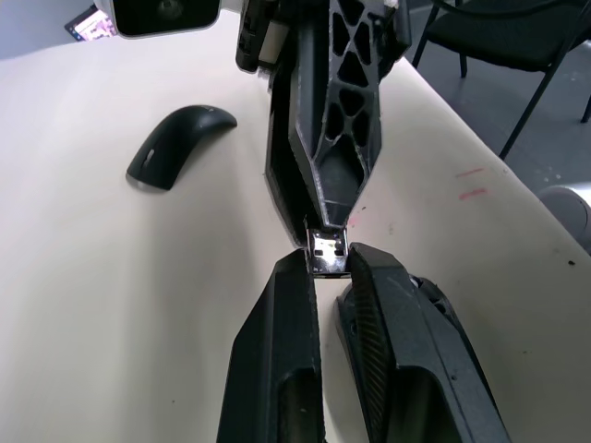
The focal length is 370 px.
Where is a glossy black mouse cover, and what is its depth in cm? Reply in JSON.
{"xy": [161, 157], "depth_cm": 31.5}
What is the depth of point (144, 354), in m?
0.217
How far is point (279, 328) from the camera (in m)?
0.067
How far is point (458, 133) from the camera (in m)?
0.295
